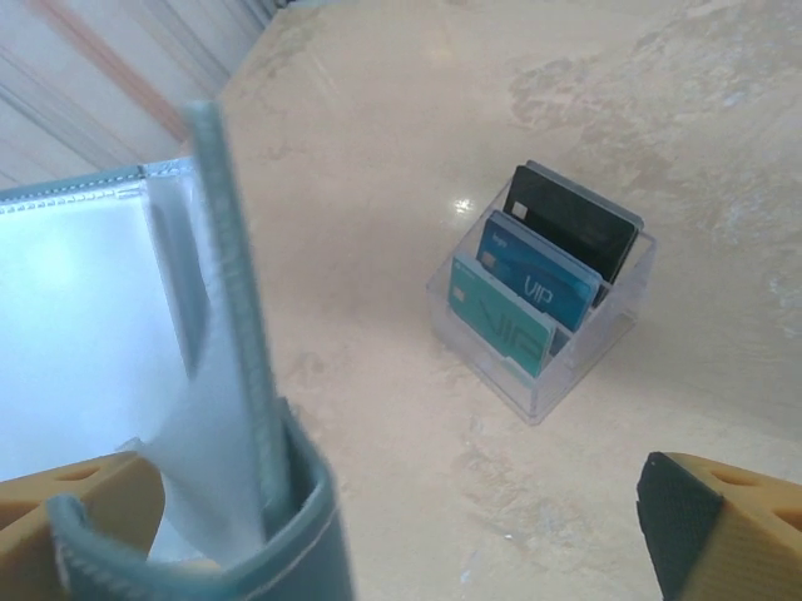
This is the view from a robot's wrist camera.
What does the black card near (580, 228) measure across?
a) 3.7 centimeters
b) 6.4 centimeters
a
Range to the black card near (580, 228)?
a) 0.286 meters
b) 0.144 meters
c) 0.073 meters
a
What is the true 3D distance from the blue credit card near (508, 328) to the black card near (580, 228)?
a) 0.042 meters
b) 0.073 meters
b
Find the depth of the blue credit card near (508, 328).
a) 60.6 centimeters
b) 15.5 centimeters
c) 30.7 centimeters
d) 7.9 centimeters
c
